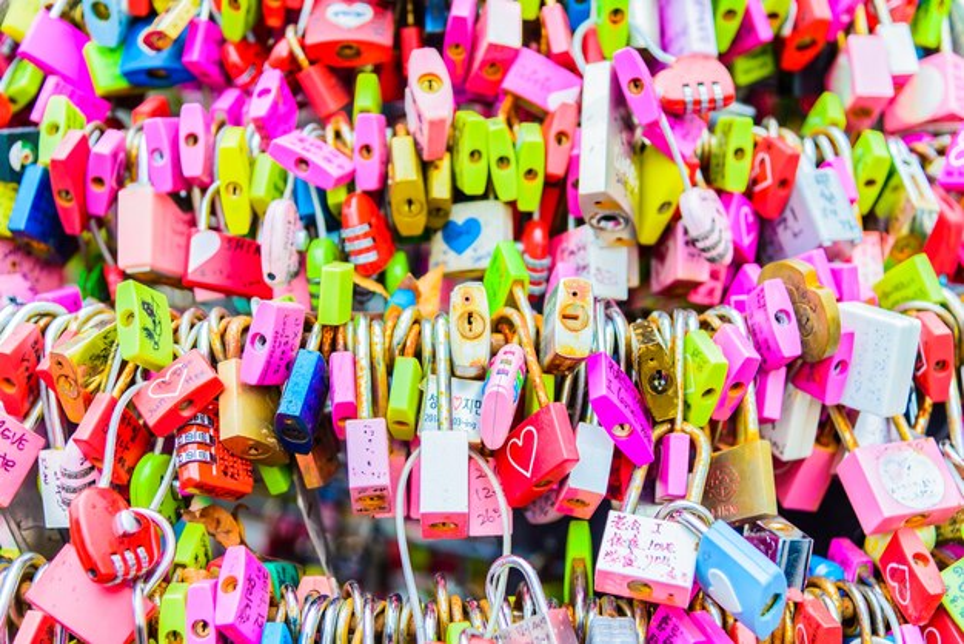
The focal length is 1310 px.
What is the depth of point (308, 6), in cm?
67.9
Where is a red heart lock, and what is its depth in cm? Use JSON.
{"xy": [111, 536], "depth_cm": 52.9}
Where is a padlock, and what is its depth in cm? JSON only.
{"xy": [536, 433], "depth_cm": 54.0}
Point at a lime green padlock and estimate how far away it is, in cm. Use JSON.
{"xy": [234, 179], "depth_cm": 64.4}
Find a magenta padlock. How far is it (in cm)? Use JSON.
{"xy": [619, 409], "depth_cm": 54.0}
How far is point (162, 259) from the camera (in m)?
0.637
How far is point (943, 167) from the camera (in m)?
0.660
